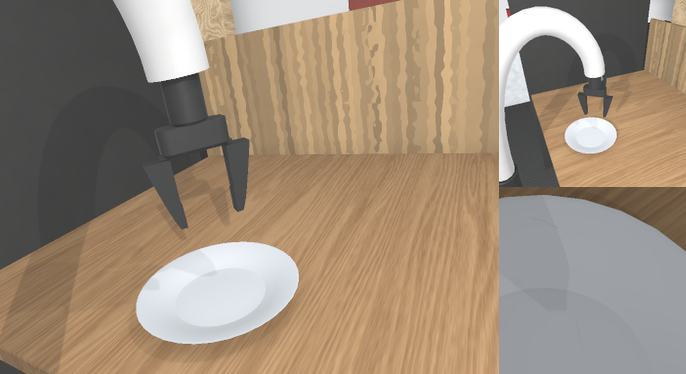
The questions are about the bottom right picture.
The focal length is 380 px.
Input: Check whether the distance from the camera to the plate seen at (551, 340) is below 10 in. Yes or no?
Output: yes
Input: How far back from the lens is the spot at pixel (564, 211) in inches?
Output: 7.1 in
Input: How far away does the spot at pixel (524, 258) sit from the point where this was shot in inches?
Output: 7.5 in
